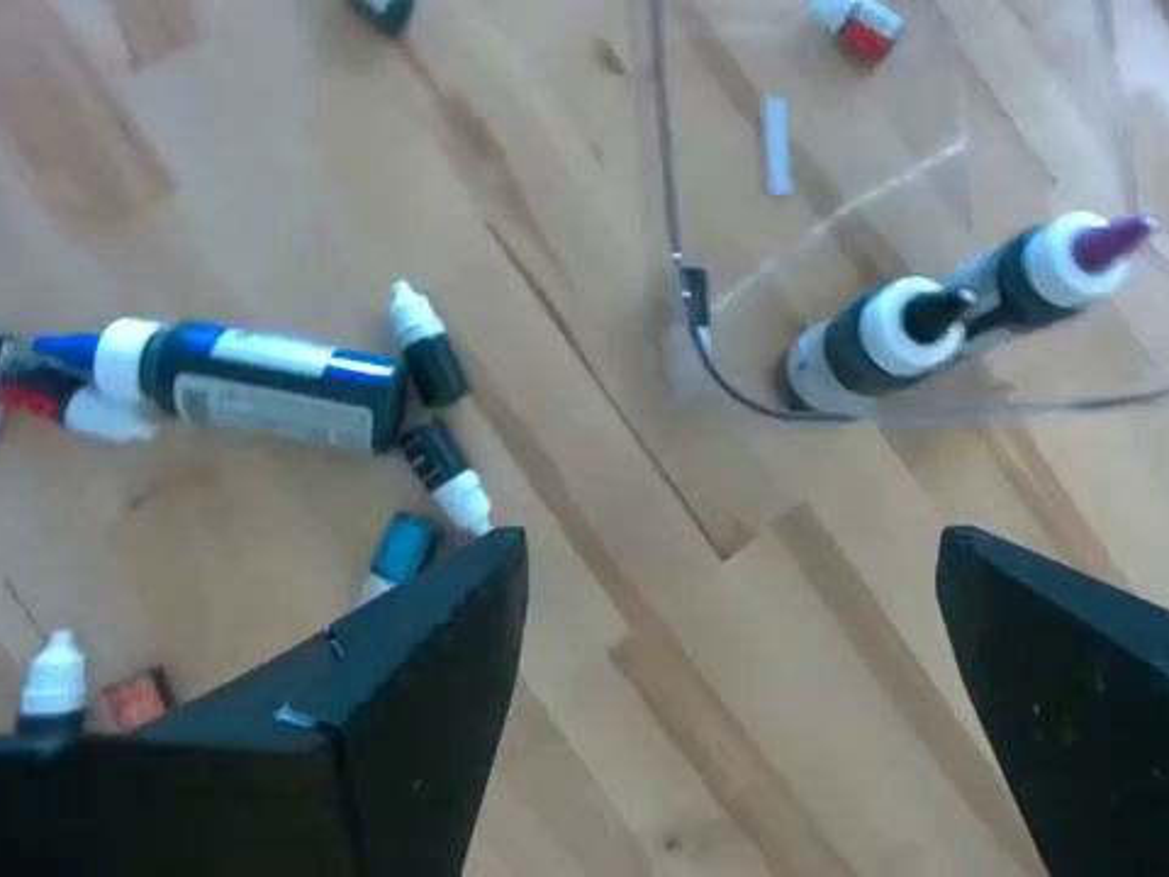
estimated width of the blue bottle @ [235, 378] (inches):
1.3
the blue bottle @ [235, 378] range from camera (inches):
10.3
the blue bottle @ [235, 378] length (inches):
4.9
